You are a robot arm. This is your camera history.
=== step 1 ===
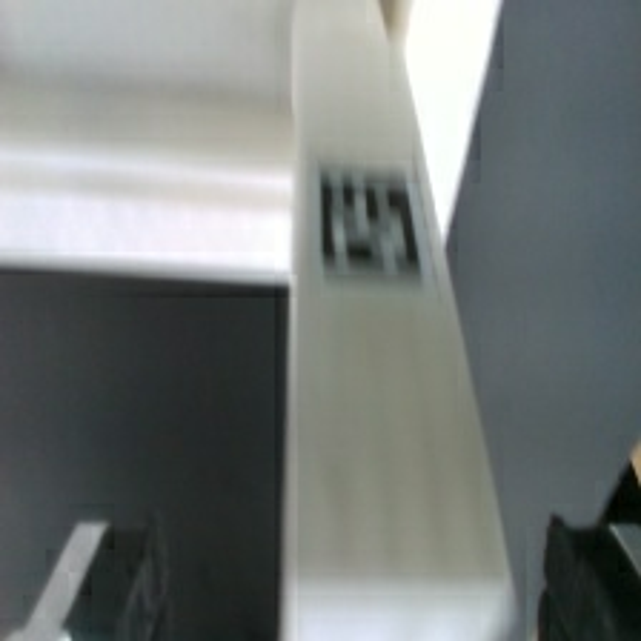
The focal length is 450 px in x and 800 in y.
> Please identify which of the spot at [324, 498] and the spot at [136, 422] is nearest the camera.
the spot at [324, 498]
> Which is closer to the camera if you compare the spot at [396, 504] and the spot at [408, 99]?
the spot at [396, 504]
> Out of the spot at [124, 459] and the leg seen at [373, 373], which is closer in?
the leg seen at [373, 373]
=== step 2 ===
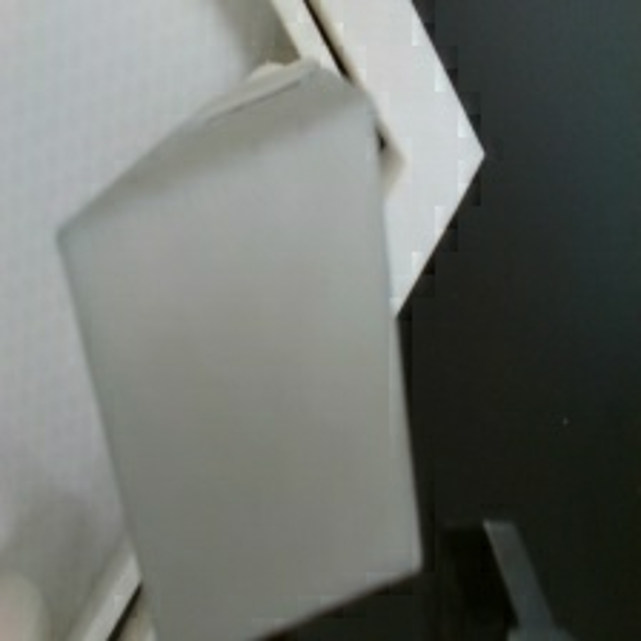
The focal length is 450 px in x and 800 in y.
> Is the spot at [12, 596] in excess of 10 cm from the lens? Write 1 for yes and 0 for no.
1
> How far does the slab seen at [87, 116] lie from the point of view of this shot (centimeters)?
16.0 cm
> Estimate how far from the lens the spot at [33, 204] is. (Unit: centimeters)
16.3 cm
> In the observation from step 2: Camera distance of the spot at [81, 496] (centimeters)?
18.4 cm
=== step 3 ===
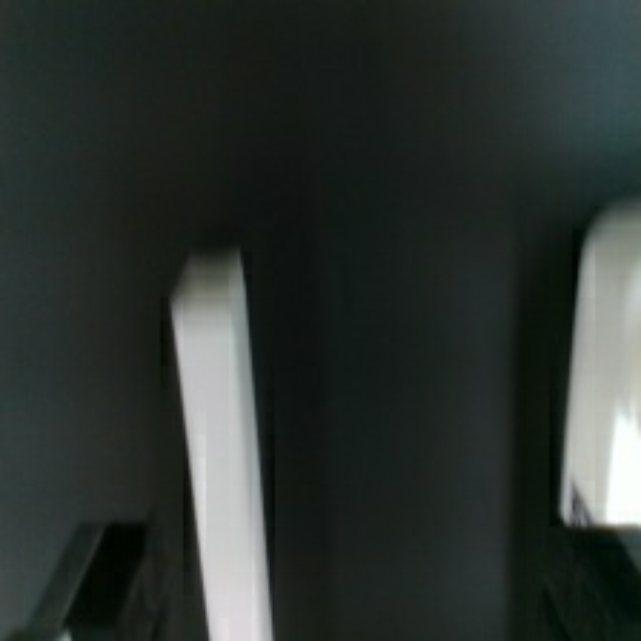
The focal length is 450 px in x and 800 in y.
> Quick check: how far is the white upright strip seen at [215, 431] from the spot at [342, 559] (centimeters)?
7.0 cm
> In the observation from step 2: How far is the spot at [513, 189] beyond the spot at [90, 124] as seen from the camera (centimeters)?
2.8 cm
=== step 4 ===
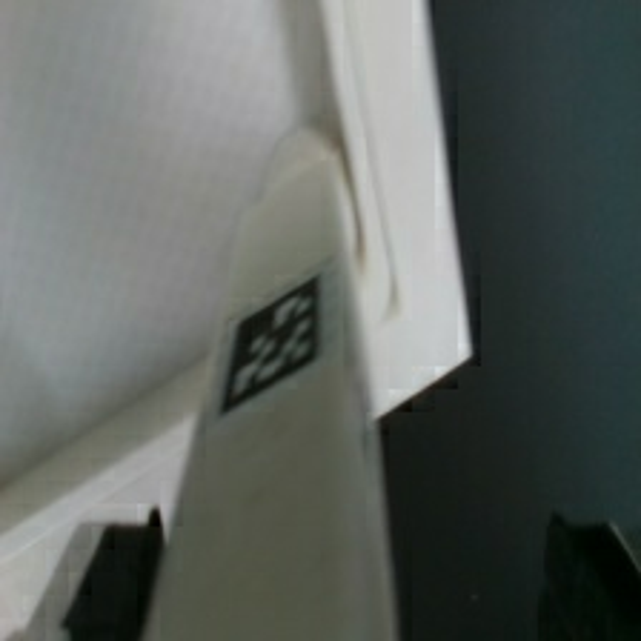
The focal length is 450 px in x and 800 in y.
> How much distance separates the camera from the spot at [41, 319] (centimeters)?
18.1 cm
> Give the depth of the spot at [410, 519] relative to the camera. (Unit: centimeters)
21.9 cm
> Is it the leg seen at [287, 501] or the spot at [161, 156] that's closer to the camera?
the leg seen at [287, 501]
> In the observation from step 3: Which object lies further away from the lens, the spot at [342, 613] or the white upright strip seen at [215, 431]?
the spot at [342, 613]
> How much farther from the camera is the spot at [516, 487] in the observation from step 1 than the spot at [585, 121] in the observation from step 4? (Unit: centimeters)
12.7 cm
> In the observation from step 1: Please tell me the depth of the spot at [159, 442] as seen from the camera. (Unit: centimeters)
26.0 cm
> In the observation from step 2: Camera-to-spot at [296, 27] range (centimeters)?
14.0 cm
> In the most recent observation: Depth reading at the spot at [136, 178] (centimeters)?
16.9 cm
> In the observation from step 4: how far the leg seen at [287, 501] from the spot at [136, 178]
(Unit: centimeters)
12.5 cm
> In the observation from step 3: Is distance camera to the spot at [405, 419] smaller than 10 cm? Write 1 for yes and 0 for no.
0
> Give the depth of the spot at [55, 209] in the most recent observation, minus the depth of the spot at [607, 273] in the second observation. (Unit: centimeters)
-3.0 cm
